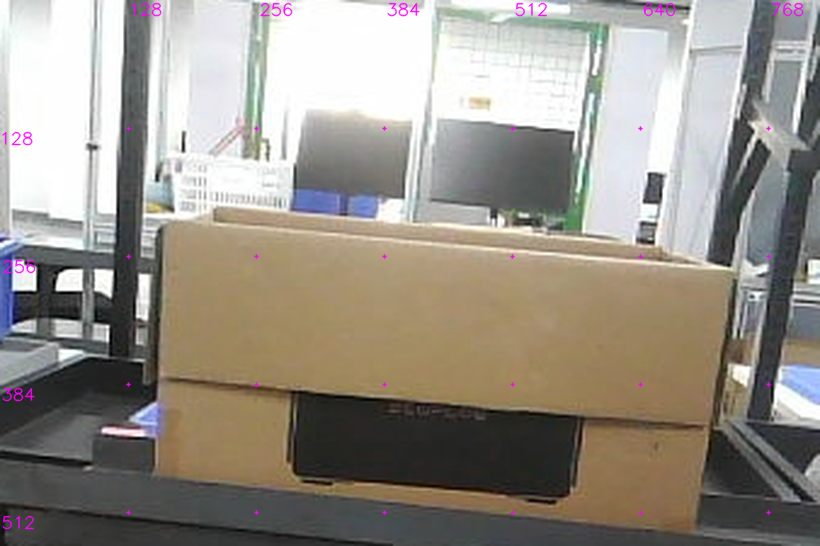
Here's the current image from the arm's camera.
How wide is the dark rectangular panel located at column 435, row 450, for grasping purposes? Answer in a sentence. To fit around the dark rectangular panel located at column 435, row 450, the fingers should spread 2.9 inches.
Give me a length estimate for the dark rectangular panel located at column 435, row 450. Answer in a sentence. The length of the dark rectangular panel located at column 435, row 450 is about 9.6 inches.
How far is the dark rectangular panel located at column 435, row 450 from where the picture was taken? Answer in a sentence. The camera depth at the dark rectangular panel located at column 435, row 450 is 40.1 inches.
